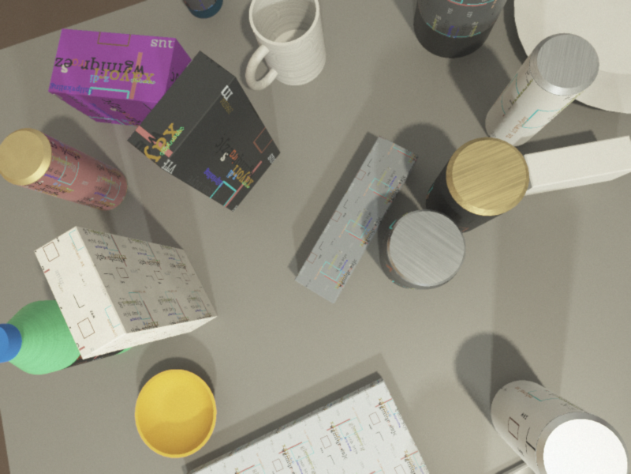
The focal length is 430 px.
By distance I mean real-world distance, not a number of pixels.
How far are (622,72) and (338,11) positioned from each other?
0.321 meters

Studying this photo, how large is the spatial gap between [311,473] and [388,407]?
4.06 inches

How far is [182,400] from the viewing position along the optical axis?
0.470 metres

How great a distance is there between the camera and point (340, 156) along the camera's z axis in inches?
19.23

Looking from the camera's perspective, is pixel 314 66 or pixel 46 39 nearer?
pixel 314 66

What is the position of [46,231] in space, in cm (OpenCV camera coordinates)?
(-32.4, -0.7, 51.5)

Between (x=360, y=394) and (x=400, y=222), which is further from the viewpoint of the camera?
(x=360, y=394)

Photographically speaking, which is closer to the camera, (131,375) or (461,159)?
(461,159)

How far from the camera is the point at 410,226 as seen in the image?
0.368 meters

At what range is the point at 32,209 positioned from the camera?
521 mm

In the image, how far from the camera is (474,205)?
1.136 feet

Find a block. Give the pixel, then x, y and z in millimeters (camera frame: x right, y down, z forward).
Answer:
(578, 164), at (255, -70, 415)

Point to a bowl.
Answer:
[175,413]

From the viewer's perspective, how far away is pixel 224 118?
0.342 m

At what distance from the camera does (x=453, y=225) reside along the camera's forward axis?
1.196 ft

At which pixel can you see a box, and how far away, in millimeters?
(356, 219), 441 millimeters

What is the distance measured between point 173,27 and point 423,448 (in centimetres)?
56.4

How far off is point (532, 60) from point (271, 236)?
0.301m

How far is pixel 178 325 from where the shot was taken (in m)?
0.385

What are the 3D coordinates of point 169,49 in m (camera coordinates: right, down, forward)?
(-0.149, -0.190, 0.434)
